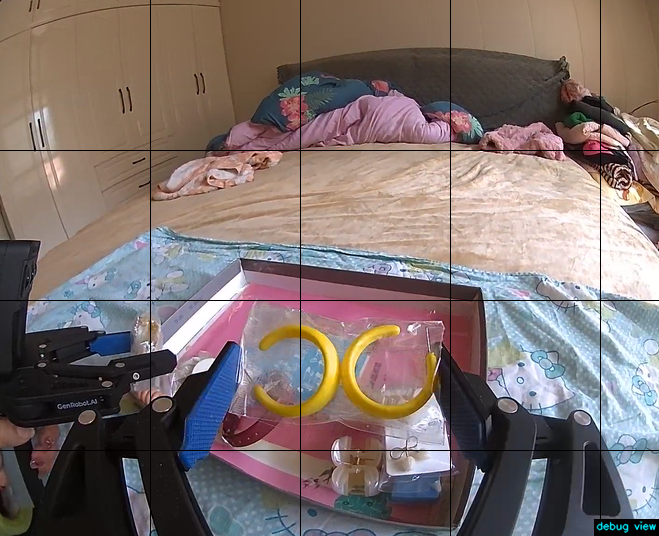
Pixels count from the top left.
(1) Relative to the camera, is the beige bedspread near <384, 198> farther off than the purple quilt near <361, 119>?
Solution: No
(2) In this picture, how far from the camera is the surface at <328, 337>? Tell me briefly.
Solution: Close to 114 mm.
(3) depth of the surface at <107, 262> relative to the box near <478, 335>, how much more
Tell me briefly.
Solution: 281 mm farther.
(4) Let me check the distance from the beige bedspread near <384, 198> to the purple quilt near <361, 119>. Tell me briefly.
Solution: ~906 mm
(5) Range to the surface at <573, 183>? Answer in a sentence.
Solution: It's 666 mm away.
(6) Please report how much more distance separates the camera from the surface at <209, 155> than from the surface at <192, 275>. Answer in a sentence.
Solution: It's 928 mm farther away.
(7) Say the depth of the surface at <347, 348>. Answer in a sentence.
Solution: That's 108 mm.
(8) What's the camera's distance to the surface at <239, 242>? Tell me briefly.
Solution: Looks like 494 mm.
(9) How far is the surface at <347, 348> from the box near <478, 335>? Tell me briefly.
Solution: About 181 mm, straight-line.
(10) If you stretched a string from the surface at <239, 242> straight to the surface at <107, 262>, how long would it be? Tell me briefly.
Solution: Looks like 351 mm.
